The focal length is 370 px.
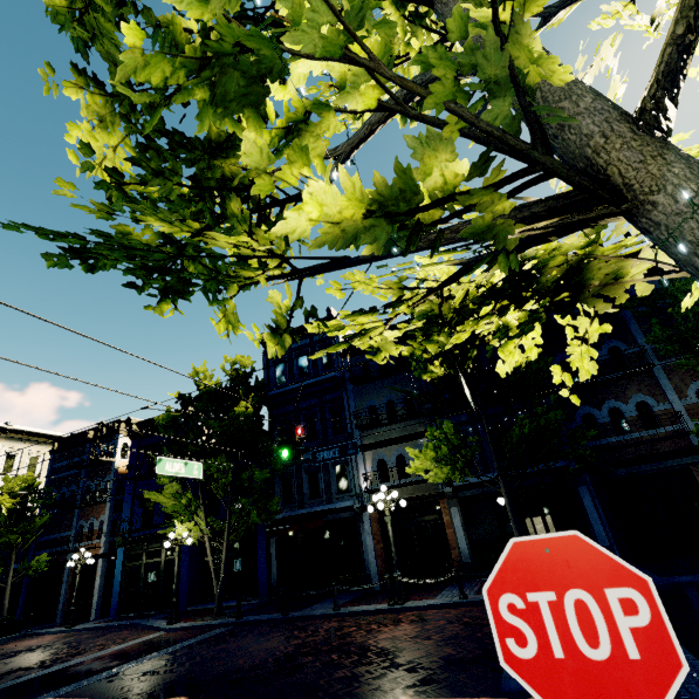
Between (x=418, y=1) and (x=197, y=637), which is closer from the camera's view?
(x=418, y=1)

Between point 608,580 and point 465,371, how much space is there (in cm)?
1206

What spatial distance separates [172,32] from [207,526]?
62.7ft

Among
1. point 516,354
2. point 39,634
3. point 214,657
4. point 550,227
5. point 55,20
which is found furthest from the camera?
point 39,634

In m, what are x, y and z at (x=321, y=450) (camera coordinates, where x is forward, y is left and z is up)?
(12.45, 0.93, -3.36)

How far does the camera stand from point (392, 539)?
513 inches

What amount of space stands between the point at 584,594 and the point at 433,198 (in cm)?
120

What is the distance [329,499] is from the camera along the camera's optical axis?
730 inches

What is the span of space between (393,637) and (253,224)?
1013 centimetres

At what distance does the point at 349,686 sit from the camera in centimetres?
635

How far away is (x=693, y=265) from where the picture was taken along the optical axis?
1014 millimetres

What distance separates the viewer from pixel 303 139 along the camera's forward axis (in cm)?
150

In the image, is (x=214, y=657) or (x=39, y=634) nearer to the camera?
(x=214, y=657)

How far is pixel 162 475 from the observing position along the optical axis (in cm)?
1602

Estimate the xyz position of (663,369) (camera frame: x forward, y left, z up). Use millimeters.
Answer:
(15089, -12664, -810)

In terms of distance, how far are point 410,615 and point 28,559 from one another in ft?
93.6

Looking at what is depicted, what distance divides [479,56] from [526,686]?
1760 millimetres

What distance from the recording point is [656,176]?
41.4 inches

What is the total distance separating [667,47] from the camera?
107 cm

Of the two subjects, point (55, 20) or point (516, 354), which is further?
point (516, 354)

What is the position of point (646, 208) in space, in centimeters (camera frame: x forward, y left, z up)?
(108, -85, 40)

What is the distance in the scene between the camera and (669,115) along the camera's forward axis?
3.58 feet

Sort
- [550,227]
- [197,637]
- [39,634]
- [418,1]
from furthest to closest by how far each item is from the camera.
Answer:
[39,634], [197,637], [418,1], [550,227]
